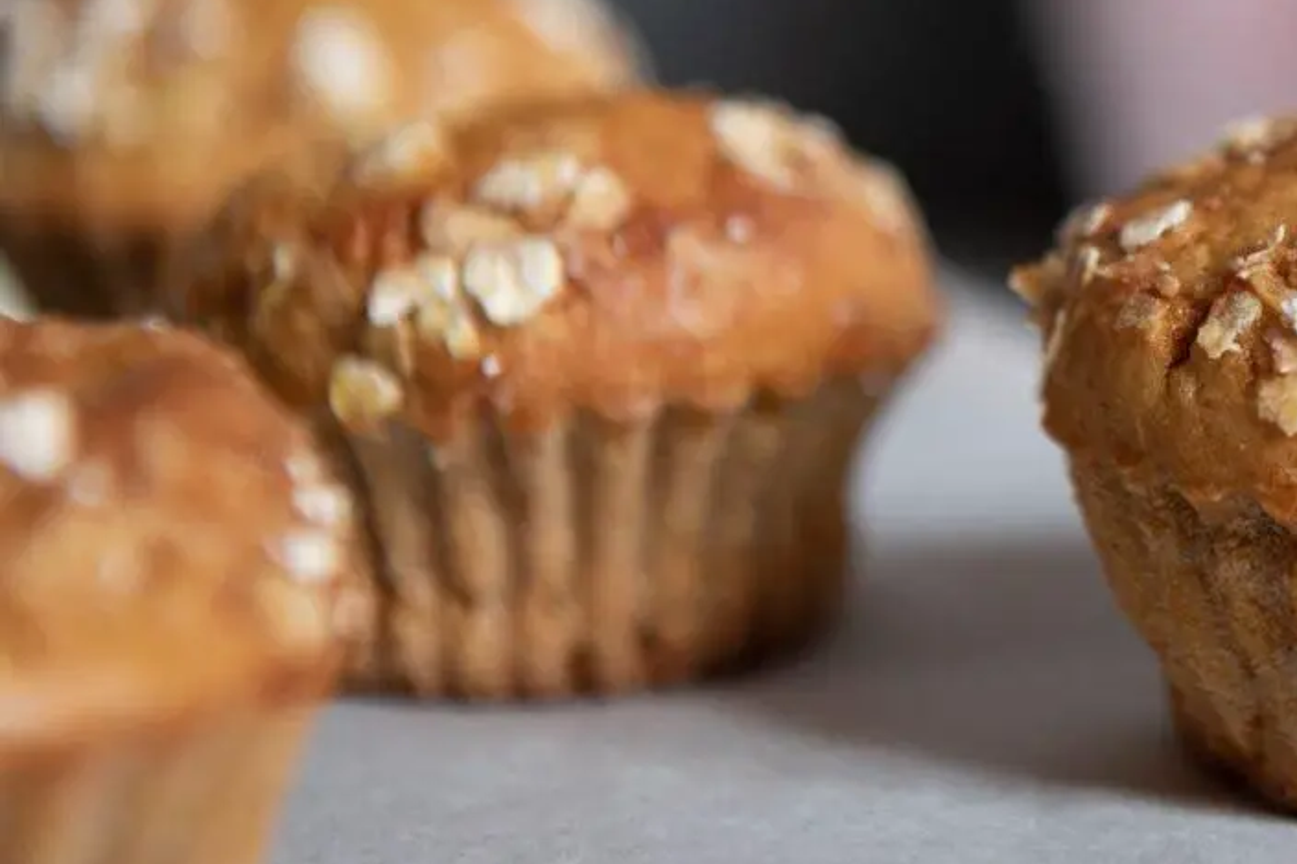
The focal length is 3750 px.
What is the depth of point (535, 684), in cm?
36.2
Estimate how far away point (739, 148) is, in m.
0.367
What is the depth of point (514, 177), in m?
0.352
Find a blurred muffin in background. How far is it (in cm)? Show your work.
Pixel: (584, 376)
Edge pixels: (192, 317), (896, 376)
Span in pixels = sqrt((896 - 192)**2 + (376 - 317)**2) = 706 px
Actual span ~ 6.7 cm
Distance = focal length * actual span / span in pixels = 3750 * 6.7 / 706 = 35.6 cm
